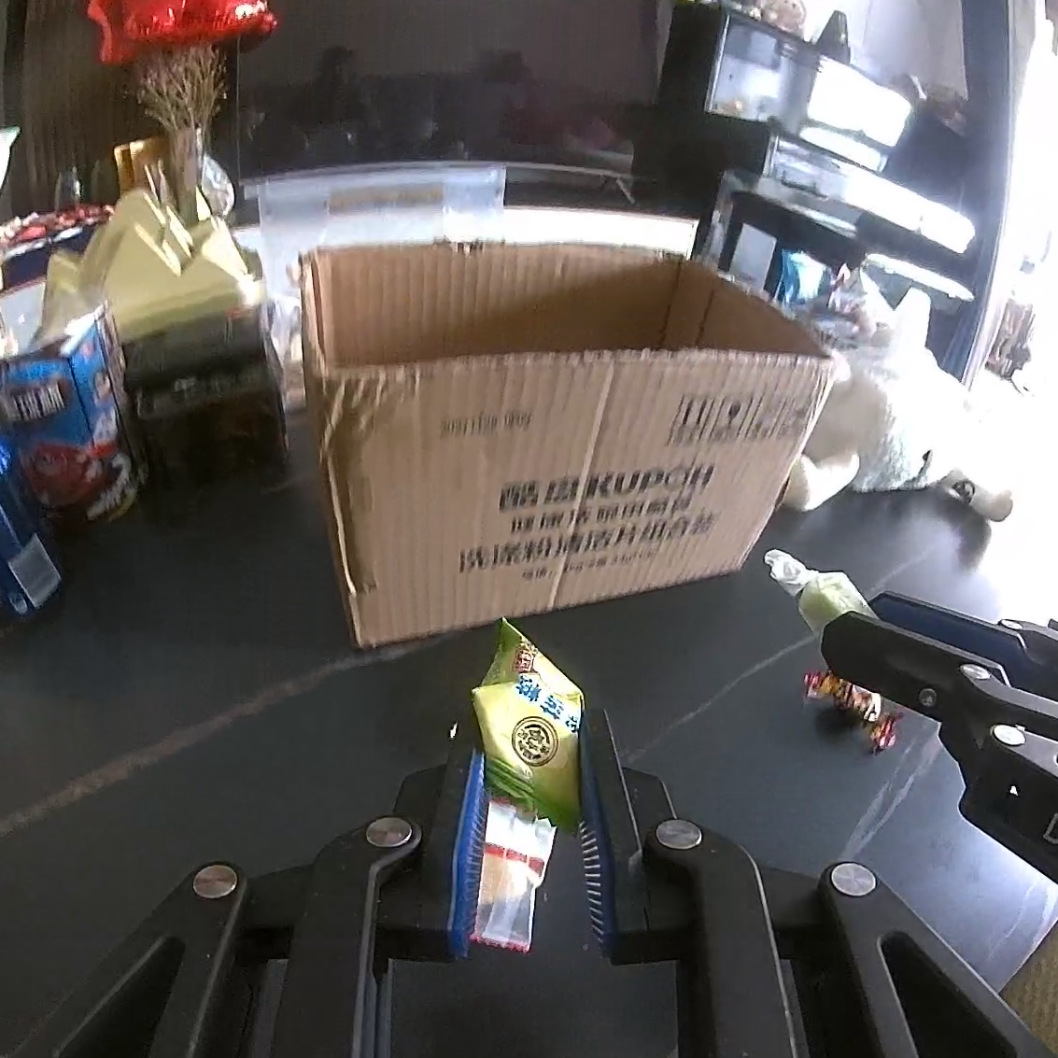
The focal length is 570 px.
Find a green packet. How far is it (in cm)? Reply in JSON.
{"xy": [526, 702], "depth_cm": 11.5}
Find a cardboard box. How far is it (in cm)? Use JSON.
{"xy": [541, 428], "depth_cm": 20.5}
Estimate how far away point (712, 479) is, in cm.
26.0
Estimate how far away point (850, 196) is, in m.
1.219
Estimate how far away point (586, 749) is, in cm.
10.4
